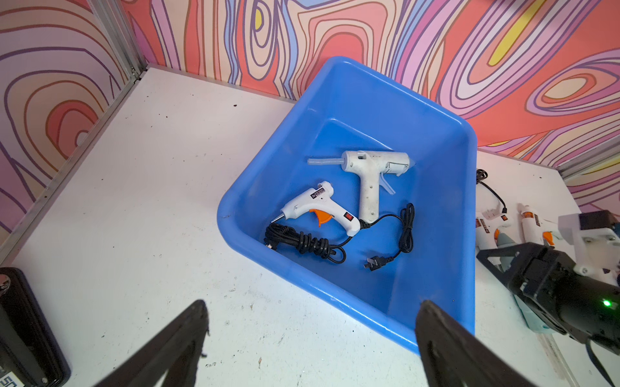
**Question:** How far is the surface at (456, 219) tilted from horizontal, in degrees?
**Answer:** 82

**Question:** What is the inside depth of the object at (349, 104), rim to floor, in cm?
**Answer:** 13

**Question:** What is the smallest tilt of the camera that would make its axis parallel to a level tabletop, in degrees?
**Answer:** 59

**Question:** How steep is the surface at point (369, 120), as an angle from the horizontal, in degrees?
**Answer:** 81

